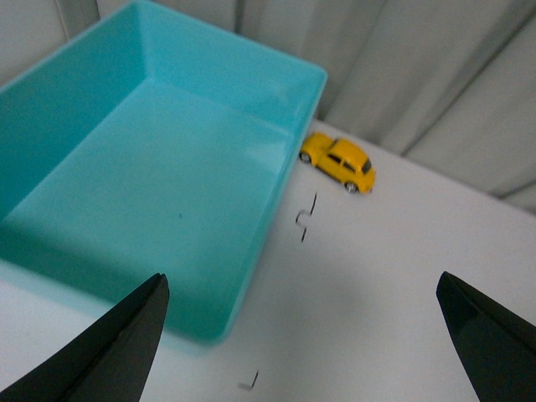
In which lateral direction, left or right, does the turquoise bin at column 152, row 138 sit relative to the gripper?

left

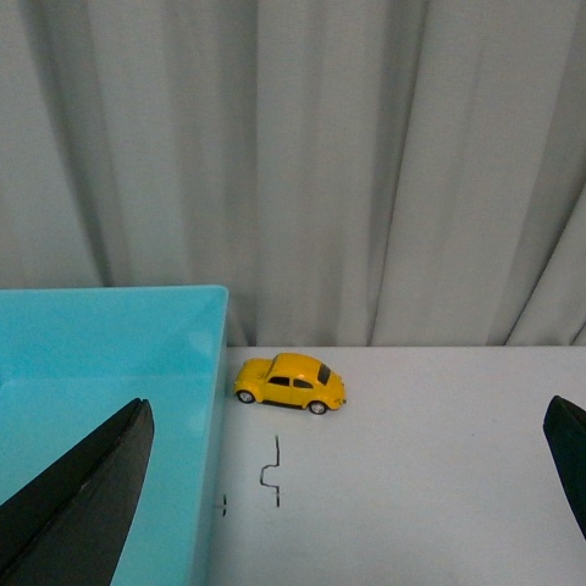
In which lateral direction, left or right, does the yellow car sit relative to the gripper?

left

